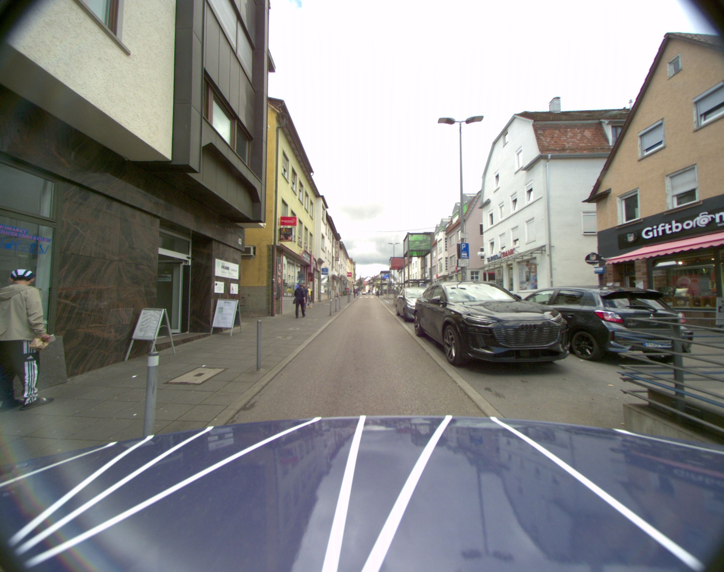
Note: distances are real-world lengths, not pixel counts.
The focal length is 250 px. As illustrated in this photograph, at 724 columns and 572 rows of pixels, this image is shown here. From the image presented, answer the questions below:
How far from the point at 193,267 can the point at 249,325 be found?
11.6ft

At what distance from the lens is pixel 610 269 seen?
12939 mm

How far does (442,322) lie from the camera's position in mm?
5326

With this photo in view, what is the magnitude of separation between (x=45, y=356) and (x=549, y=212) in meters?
22.8

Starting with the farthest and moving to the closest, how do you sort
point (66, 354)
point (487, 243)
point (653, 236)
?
point (487, 243), point (653, 236), point (66, 354)

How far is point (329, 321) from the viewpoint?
12566mm

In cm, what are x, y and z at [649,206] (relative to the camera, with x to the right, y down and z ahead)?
(1248, -358, 1109)

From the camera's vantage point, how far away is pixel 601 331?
469cm

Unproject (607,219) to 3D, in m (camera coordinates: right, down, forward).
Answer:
(12.52, -3.53, 13.01)

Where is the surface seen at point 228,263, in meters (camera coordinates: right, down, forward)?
(-4.61, -0.86, 8.72)

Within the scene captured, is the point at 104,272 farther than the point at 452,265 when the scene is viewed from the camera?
No

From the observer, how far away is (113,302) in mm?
4709

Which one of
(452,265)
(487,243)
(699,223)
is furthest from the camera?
(452,265)

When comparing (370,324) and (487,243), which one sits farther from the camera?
(487,243)

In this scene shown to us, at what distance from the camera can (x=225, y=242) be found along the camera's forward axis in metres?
8.36

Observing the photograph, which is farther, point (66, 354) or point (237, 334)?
point (237, 334)

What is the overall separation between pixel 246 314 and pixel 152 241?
717 cm

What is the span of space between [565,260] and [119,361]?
22.3 metres

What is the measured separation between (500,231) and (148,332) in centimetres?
2597

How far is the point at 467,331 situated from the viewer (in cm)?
429

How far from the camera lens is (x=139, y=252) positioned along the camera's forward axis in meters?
5.26

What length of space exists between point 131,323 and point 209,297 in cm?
272

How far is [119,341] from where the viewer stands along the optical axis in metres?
4.85
